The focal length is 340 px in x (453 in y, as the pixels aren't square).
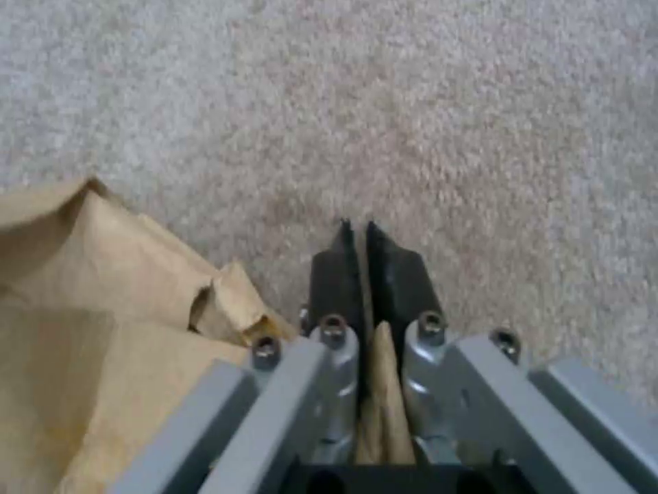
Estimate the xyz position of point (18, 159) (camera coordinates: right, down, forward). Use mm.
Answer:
(-139, -30, 148)

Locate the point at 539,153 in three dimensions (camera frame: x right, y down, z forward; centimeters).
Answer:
(9.4, -3.2, 14.8)

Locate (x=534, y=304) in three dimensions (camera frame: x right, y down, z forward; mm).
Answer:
(81, 16, 131)

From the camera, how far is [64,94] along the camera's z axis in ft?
0.50

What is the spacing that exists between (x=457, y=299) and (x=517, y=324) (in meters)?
0.02

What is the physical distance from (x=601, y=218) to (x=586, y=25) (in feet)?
0.27

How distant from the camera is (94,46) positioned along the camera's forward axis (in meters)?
0.16

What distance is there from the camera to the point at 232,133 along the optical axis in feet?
0.49

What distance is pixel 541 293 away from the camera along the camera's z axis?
0.433 ft

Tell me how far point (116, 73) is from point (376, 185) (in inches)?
5.10

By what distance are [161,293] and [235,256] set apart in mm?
30

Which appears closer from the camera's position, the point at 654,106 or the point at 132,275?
the point at 132,275

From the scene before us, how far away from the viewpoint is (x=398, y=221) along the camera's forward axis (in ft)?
0.46

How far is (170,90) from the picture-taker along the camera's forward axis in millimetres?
156

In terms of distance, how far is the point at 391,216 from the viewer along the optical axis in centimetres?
14.1

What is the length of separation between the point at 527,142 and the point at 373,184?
2.84 inches

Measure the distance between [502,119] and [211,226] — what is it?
0.14 meters

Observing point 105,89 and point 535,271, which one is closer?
point 535,271

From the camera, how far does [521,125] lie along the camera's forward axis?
15.1 cm

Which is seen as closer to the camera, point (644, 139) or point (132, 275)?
point (132, 275)

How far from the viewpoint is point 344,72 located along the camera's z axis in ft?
0.51
